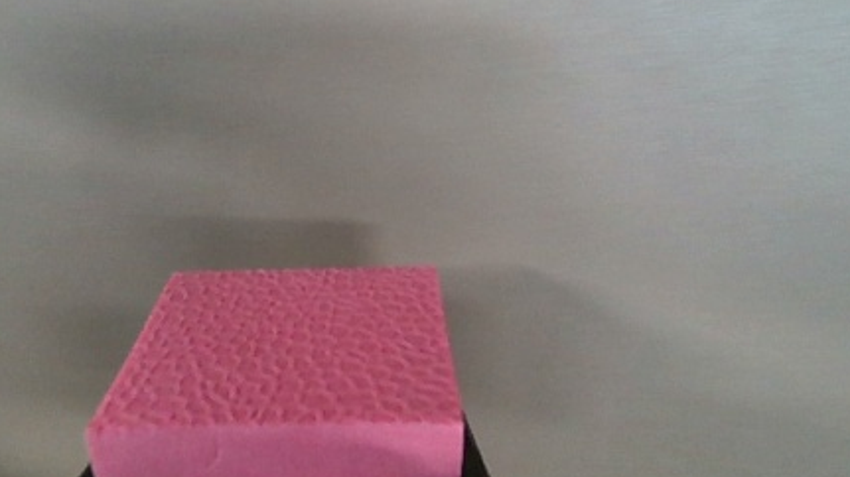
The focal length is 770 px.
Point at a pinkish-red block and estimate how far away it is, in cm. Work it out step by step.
Pixel: (277, 424)
Edges: (89, 449), (460, 449)
Size in the image = 460 - 89 = 371 px
Physical size ≈ 5.7 cm
Depth = focal length × physical size / size in the image = 770 × 5.7 / 371 = 11.8 cm
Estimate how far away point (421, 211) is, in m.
0.210
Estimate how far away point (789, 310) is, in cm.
19.8
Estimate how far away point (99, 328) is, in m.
0.233
